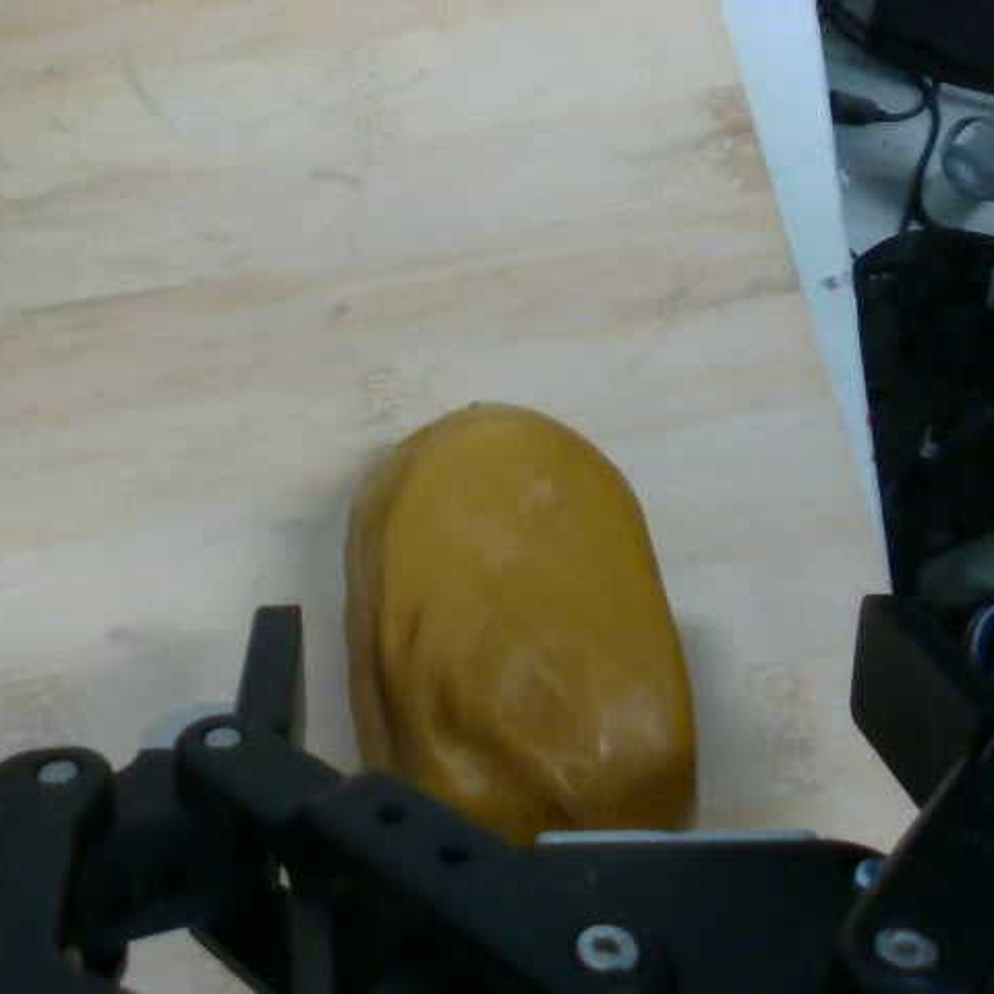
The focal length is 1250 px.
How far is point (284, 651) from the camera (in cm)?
16.4
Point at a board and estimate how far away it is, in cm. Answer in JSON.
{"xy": [123, 311], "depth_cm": 23.5}
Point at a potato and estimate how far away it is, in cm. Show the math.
Pixel: (524, 601)
Edges: (346, 640), (670, 607)
Apparent size = sqrt((670 - 346)^2 + (640 - 607)^2) = 326 px
Real size: about 4.9 cm
Depth = focal length * real size / apparent size = 1250 * 4.9 / 326 = 18.8 cm
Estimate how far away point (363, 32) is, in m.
0.26
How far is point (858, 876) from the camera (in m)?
0.11
